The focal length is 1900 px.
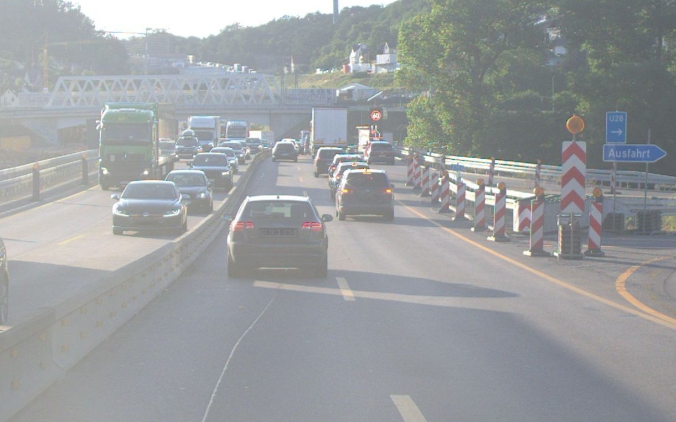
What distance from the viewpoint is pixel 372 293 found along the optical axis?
2849 cm

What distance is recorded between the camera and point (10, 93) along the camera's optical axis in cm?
3912

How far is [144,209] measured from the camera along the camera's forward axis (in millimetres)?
50759

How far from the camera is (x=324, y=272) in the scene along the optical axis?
105ft

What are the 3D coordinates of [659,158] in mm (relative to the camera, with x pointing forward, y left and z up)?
(54465, -9192, 1489)

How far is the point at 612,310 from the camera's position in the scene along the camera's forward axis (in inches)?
1021

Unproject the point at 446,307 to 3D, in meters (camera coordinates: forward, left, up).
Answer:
(25.82, -1.48, -1.31)

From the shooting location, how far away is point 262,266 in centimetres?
3127

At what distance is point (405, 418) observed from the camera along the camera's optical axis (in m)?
13.5

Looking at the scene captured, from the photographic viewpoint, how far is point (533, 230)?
49818 mm

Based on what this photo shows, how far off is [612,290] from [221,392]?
16190 millimetres

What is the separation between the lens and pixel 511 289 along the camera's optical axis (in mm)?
30313

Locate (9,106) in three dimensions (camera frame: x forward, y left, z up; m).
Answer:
(38.69, 6.71, 2.13)
